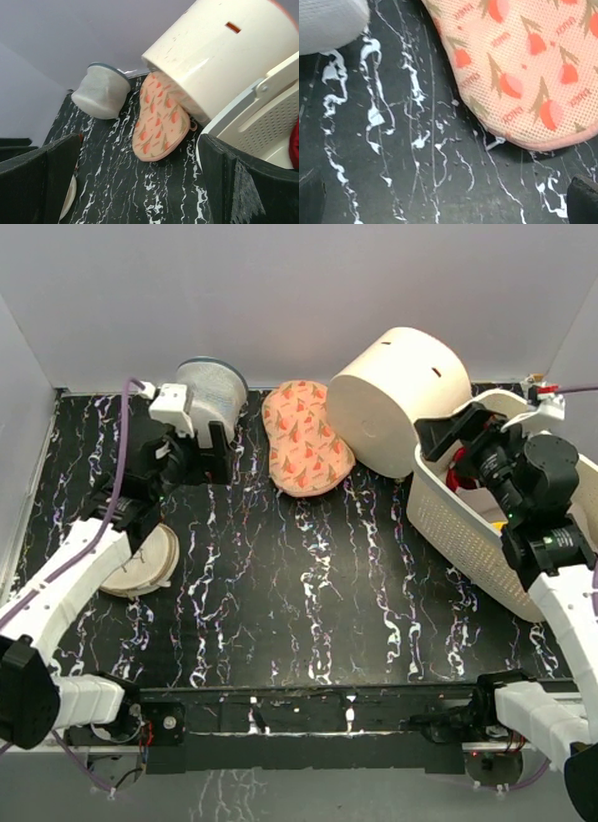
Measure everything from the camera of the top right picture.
Measured in 3D, the distance from the point at x=408, y=92 to the point at x=329, y=176 is 11.0 cm.
From the lens, the point at x=408, y=92 is about 40.2 cm away.
In this image, the depth of the point at x=479, y=172 is roughly 38.5 cm.
The range from the camera to the point at x=572, y=150 is 41.2 cm.
